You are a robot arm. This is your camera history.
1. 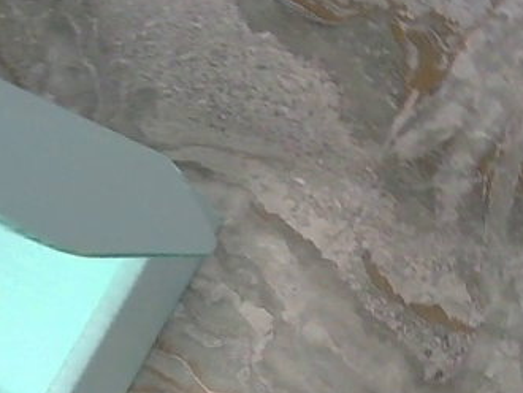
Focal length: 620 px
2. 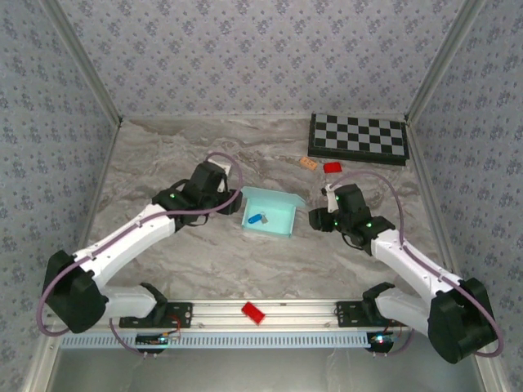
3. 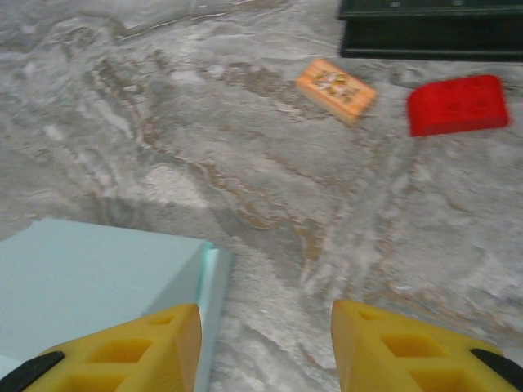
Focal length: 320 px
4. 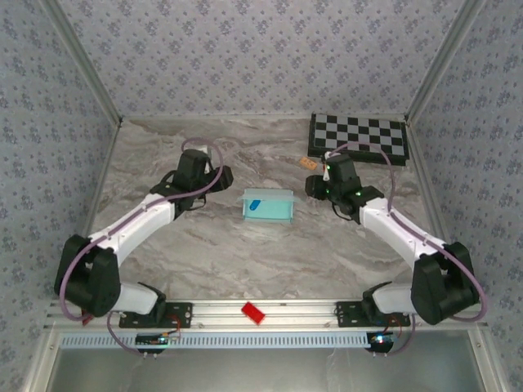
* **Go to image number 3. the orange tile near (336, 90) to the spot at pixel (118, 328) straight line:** 8.8 in
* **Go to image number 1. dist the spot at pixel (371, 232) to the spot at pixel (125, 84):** 4.3 in
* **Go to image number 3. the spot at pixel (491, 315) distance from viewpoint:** 7.4 in
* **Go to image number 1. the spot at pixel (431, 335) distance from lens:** 7.0 in
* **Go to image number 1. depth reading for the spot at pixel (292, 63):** 8.7 in
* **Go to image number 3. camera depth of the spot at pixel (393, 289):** 8.2 in
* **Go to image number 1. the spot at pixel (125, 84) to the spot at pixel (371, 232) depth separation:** 1.7 in
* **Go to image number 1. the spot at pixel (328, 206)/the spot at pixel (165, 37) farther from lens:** the spot at pixel (165, 37)
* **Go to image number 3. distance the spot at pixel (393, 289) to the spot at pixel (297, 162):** 4.5 in
